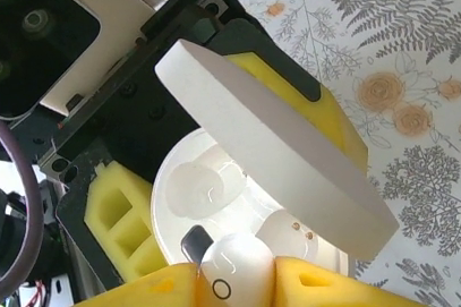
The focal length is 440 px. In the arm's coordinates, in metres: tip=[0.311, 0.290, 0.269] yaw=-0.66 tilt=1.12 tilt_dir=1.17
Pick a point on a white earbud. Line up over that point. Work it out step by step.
White earbud: at (233, 284)
Where the gripper would land: (236, 282)
Gap right in the image ≈ 0.005 m
Gap up in the image ≈ -0.003 m
Image right, in the arm's axes = (cos(yaw), sin(yaw)) = (cos(-0.66), sin(-0.66)) = (0.790, -0.613)
Image up, in the arm's axes = (-sin(yaw), cos(yaw)) = (0.613, 0.790)
Move = gap right · image right + gap up · image up = 0.005 · (0.790, -0.613) + (-0.003) · (0.613, 0.790) = (0.002, -0.005) m
Target = tip + move = (0.311, 0.290) + (0.002, -0.005) = (0.313, 0.285) m
Length of the move = √(0.002² + (-0.005)²) = 0.005 m
Lined up already (within 0.02 m)? 0.005 < 0.02, so yes
